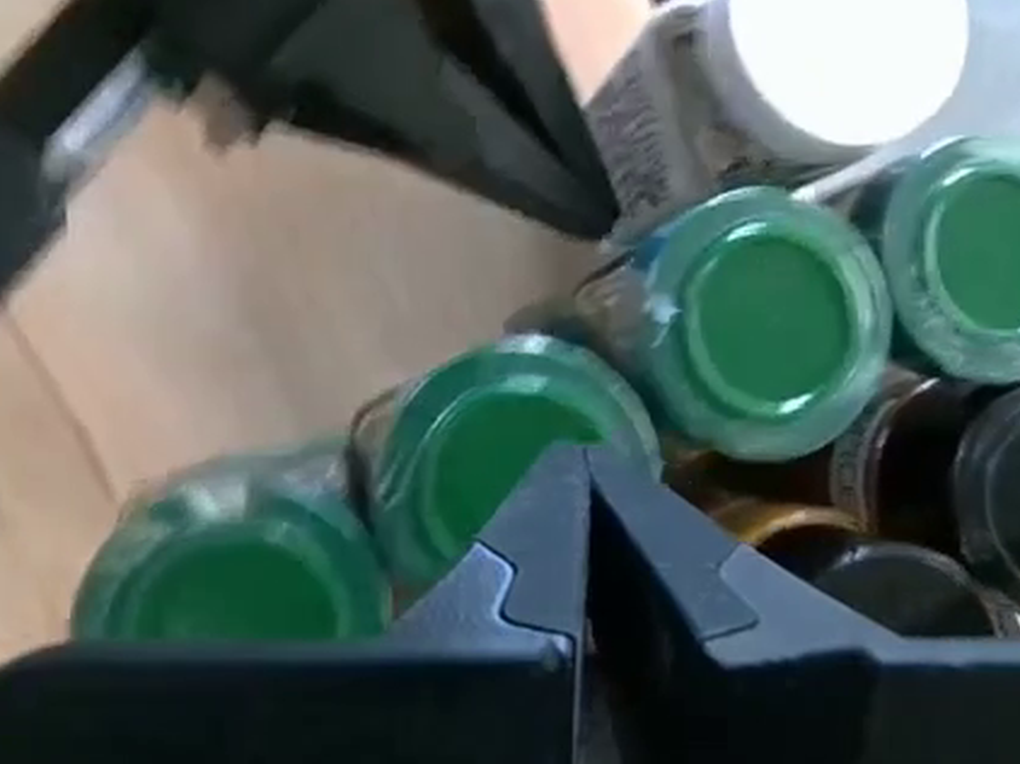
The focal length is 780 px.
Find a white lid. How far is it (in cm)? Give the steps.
Position in the image: (837, 15)
Edge pixels: (706, 31), (968, 31)
Span in the image = 968 - 706 = 262 px
Real span ≈ 4.7 cm
Distance = focal length × real span / span in the image = 780 × 4.7 / 262 = 14.0 cm
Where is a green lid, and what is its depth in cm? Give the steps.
Position in the image: (767, 349)
Edge pixels: (747, 459), (782, 193)
Span in the image = √((782 - 747)² + (459 - 193)²) = 268 px
Real span ≈ 4.5 cm
Distance = focal length × real span / span in the image = 780 × 4.5 / 268 = 13.1 cm
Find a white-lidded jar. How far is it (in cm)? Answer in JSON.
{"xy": [789, 68], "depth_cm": 13.2}
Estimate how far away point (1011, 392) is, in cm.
13.9
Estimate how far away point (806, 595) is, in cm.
6.4
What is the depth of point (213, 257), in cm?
21.5
